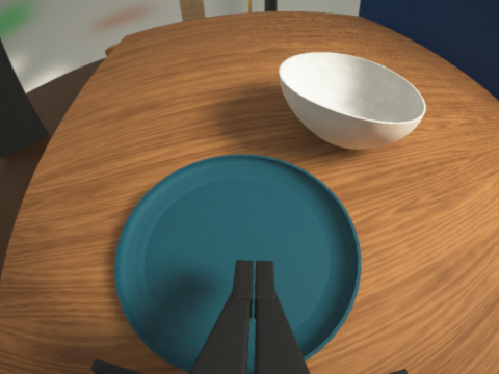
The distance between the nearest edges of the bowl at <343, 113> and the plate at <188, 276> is 1.5 in.
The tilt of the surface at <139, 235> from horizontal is 19 deg.
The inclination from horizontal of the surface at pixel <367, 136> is 70 deg.
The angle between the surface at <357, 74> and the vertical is 23 deg.
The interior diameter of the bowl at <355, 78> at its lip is 6.0 in.
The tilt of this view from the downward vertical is 39 deg.
